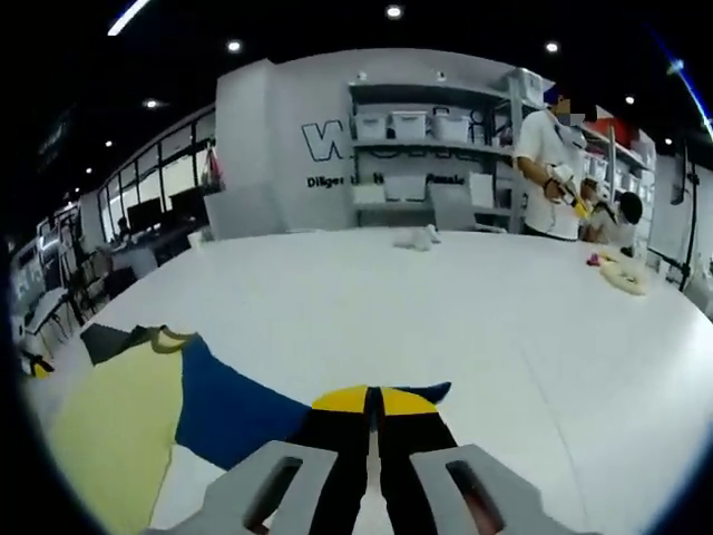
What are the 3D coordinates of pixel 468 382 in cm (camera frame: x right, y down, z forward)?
(12.3, 13.1, 26.0)

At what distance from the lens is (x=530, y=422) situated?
186mm

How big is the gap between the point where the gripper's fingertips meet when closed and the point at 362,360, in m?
0.193

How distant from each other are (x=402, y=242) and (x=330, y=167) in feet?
6.584

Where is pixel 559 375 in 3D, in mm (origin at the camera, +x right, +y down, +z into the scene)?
(271, 137, 236)

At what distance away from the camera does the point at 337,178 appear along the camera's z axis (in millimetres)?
2390

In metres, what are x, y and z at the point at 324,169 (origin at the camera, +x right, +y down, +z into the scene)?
(-0.501, -1.196, 2.349)

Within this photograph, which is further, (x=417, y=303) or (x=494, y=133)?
(x=494, y=133)

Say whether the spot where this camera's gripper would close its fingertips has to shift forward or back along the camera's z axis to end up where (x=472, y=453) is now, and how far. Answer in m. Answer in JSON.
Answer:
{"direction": "back", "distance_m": 0.077}

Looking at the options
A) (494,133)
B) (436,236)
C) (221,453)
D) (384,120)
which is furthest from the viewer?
(494,133)

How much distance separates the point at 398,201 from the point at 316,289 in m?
1.797

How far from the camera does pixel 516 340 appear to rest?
0.318m

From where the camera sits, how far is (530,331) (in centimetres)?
33.2

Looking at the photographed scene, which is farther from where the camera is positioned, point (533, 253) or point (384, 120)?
point (384, 120)

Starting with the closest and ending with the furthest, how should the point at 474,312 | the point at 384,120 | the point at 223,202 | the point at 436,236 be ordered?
the point at 474,312
the point at 436,236
the point at 223,202
the point at 384,120

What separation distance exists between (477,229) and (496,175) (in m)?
1.018

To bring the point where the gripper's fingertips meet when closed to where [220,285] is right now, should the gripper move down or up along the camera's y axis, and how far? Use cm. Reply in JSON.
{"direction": "up", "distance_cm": 3.8}

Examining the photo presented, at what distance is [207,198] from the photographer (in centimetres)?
99.6

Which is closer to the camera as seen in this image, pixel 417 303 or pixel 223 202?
pixel 417 303

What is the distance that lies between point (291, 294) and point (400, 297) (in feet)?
0.757

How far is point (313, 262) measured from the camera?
0.654 meters

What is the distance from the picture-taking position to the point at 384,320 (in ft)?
1.294

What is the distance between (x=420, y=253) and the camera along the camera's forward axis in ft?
2.260

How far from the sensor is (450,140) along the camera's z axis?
1625 mm

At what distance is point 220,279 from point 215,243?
0.526 meters

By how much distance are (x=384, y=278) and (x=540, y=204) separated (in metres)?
0.905

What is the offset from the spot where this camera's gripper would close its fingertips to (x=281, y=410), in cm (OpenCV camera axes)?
(-11.4, 9.5, 9.9)
